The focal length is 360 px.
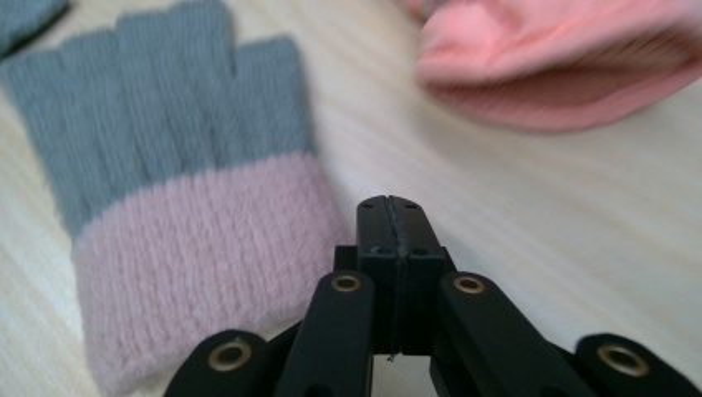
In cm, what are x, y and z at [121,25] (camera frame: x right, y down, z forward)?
(-11.0, -8.3, 17.1)

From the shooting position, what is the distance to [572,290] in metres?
0.118

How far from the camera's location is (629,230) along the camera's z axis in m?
0.126

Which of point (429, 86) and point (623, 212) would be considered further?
point (429, 86)

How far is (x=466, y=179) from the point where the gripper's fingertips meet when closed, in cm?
4.4

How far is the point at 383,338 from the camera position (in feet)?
0.255

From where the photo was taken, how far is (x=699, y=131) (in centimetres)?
14.2

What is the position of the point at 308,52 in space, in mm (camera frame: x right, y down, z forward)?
(-19, -67, 164)

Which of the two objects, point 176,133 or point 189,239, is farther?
point 176,133

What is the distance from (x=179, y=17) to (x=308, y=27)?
0.209 ft

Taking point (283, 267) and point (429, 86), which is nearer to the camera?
point (283, 267)

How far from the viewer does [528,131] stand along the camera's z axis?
144 mm

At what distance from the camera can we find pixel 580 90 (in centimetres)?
13.8

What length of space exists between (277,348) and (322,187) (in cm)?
7.9

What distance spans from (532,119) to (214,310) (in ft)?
0.436

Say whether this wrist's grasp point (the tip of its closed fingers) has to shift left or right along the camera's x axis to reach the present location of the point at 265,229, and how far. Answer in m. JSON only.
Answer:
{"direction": "left", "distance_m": 0.034}

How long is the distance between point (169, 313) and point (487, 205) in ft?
0.350

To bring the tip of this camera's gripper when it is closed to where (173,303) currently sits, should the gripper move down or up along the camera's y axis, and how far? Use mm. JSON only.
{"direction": "down", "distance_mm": 20}

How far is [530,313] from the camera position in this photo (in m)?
0.115

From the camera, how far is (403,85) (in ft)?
0.509

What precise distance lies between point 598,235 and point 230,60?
163 mm

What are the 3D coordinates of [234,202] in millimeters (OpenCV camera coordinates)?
(-40, 2, 123)

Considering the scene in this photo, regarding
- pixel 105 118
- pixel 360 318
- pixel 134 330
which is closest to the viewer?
pixel 360 318

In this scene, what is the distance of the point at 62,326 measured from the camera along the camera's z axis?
0.115 metres

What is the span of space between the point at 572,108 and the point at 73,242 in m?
0.194

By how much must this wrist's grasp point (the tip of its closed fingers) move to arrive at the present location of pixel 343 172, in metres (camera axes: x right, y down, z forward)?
(-0.011, -0.016, 0.025)

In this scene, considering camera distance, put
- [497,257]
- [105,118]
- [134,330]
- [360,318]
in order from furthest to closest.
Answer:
[105,118] → [497,257] → [134,330] → [360,318]
